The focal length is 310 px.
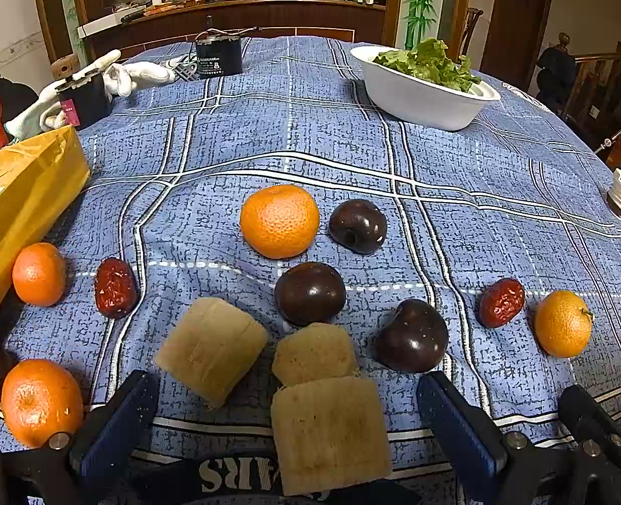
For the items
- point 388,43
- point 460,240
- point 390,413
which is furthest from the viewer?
point 388,43

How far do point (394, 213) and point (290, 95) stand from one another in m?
0.184

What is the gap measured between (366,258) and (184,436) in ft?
0.369

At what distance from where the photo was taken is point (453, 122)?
0.239 m

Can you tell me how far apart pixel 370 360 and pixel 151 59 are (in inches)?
23.31

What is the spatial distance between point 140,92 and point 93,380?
12.97 inches

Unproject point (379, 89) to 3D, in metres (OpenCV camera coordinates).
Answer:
(0.063, -0.147, 0.246)

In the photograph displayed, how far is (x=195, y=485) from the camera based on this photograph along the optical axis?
0.075 m

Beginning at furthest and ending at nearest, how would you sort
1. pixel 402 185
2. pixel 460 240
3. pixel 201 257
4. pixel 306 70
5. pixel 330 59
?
1. pixel 330 59
2. pixel 306 70
3. pixel 402 185
4. pixel 460 240
5. pixel 201 257

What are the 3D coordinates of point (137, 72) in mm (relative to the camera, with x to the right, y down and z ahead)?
(-191, -213, 270)

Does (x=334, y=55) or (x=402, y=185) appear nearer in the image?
(x=402, y=185)

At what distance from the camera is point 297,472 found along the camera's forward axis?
0.063m

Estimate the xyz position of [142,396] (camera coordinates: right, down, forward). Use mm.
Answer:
(-56, 47, 83)

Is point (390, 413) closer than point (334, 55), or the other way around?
point (390, 413)

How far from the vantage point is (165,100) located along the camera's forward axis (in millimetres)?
283

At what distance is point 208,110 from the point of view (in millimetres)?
259

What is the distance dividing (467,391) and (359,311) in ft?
0.189

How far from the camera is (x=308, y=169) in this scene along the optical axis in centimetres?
18.3

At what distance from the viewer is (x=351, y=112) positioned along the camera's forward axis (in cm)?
26.8

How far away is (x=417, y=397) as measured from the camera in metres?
0.102

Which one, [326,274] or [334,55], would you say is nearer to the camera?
[326,274]

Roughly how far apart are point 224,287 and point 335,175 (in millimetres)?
100

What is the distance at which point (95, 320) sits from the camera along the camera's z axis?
4.44 inches
